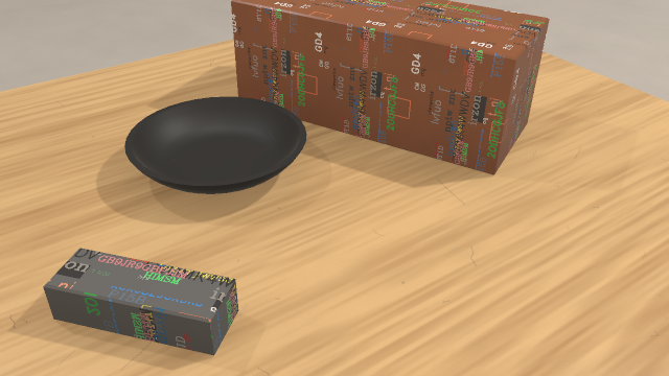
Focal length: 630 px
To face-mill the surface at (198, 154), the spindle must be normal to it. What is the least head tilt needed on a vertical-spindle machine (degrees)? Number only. 0
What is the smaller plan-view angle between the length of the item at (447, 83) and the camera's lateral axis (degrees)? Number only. 29
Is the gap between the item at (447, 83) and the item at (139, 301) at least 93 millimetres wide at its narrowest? yes
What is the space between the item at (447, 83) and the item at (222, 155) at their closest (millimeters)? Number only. 17
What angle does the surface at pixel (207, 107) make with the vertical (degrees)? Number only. 34
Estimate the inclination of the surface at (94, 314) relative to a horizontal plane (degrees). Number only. 90
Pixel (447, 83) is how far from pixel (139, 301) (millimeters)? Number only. 163
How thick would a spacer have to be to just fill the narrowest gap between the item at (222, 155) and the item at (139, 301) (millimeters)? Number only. 45
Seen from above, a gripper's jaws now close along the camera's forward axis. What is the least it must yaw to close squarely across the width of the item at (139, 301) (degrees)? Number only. 15
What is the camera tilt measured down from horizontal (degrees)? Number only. 34
